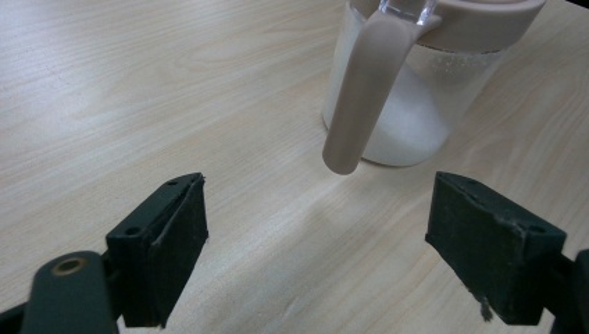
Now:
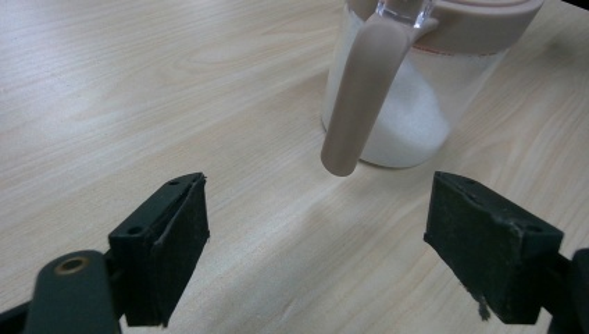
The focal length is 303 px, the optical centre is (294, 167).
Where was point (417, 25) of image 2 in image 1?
[420, 22]
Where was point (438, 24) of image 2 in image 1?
[441, 21]
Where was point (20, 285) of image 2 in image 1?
[20, 284]
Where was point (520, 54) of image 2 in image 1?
[521, 53]
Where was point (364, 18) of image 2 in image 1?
[367, 16]
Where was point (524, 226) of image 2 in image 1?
on the gripper
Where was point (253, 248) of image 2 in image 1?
[254, 246]
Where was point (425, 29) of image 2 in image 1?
[428, 27]
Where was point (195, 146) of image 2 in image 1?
[195, 145]
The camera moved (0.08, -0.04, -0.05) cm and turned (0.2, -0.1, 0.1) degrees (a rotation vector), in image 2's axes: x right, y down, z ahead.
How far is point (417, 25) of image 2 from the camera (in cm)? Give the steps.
In image 1: (420, 22)
Lens distortion: small
Corrected for the turn = (420, 22) rotated by (-0.2, 0.1, -0.1) degrees = (420, 23)
Disparity in x = 420 - 417 = 3 px, too small to triangulate
Depth by eye ≈ 10.4 cm
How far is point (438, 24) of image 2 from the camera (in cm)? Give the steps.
In image 1: (441, 21)
Lens distortion: small
Corrected for the turn = (441, 21) rotated by (-0.2, 0.1, -0.1) degrees = (441, 22)
Disparity in x = 441 - 438 = 3 px, too small to triangulate
Depth by eye ≈ 10.9 cm
